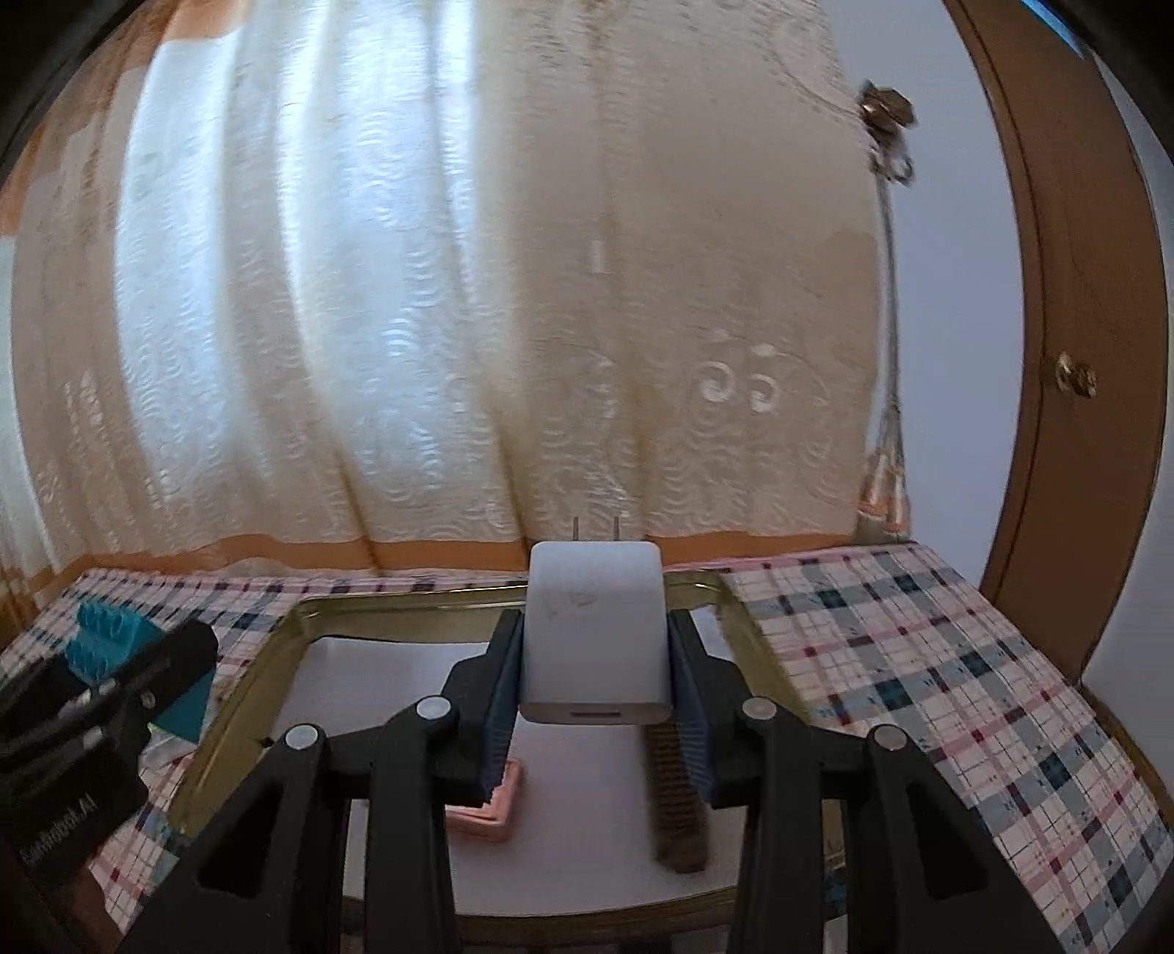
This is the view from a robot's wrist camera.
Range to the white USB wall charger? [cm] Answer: The white USB wall charger sits 10.6 cm from the camera.
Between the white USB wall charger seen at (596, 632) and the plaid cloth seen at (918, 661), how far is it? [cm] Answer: The actual distance between the plaid cloth and the white USB wall charger is close to 26.5 cm.
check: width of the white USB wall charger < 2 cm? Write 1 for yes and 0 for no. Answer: 0
